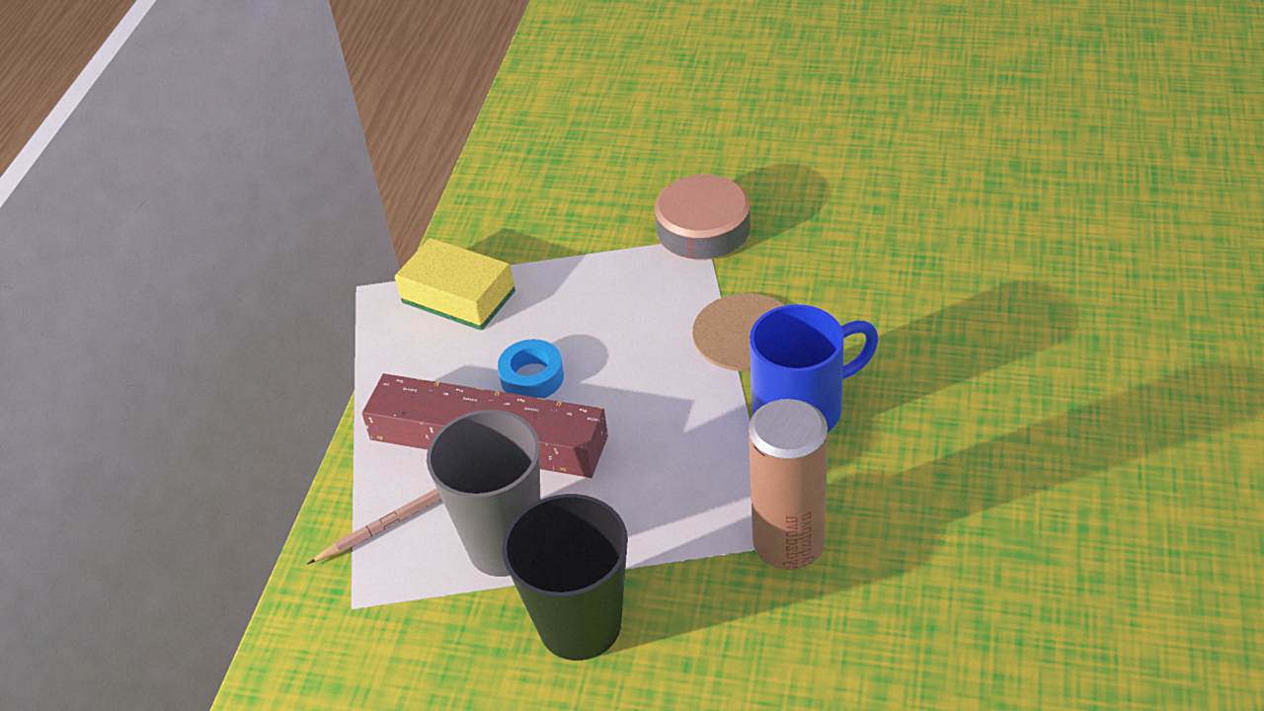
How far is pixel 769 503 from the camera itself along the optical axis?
3.378ft

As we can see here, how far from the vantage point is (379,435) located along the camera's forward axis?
1195 mm

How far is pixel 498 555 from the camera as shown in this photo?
107.5cm

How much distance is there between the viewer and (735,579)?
108.2cm

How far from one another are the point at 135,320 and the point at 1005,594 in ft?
2.966

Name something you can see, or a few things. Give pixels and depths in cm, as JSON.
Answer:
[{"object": "can", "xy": [702, 217], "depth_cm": 130.8}]

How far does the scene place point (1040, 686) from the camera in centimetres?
100.2

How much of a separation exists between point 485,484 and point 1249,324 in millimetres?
636

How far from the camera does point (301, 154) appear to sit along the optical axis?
1.835 meters

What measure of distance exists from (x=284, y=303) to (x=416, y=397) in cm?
69.8

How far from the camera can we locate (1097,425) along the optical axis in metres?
1.155

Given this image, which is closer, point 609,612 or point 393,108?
point 609,612

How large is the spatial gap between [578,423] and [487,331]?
0.169 m

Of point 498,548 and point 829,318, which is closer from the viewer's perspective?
point 498,548

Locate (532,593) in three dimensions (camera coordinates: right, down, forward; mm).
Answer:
(-65, 156, 975)

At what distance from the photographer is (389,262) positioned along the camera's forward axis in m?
2.160

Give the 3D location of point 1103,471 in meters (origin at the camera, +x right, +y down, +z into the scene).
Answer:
(0.357, 0.088, 1.124)

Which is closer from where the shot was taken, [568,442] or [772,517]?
[772,517]
